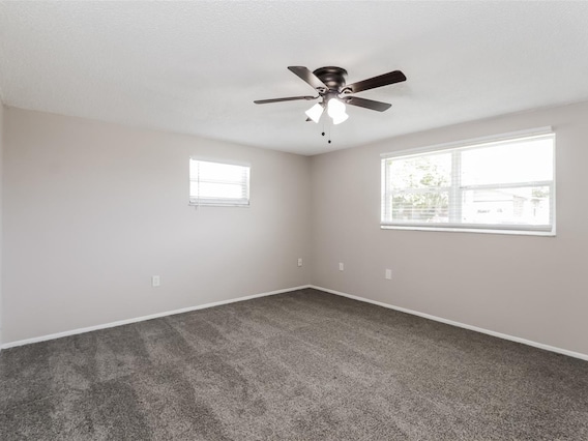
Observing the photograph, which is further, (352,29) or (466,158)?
(466,158)

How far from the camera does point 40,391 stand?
7.55ft

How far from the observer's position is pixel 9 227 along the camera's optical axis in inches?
122

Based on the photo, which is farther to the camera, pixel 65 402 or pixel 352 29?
pixel 65 402

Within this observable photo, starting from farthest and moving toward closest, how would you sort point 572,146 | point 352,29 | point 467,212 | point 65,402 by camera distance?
point 467,212
point 572,146
point 65,402
point 352,29

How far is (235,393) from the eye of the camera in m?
2.27

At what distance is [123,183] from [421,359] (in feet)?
11.7

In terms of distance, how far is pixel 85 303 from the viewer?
138 inches

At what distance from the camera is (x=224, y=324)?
3.69 m

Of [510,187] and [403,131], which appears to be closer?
[510,187]

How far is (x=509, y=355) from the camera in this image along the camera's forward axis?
289 cm

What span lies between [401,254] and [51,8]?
3.98m

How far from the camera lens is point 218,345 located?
10.2ft

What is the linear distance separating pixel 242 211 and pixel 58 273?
89.5 inches

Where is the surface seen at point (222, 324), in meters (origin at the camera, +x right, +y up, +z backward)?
(-0.81, -1.17, -3.70)

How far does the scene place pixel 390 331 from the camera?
137 inches

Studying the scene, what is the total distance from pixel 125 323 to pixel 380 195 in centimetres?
352

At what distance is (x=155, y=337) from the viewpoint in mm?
3301

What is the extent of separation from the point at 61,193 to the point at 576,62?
4509 mm

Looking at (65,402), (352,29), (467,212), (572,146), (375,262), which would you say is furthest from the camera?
(375,262)

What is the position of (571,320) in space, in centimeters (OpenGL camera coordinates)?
(251, -90, -292)

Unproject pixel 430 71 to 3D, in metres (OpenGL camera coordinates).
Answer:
(0.99, 1.08, -2.36)

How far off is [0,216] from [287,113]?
2.80 meters
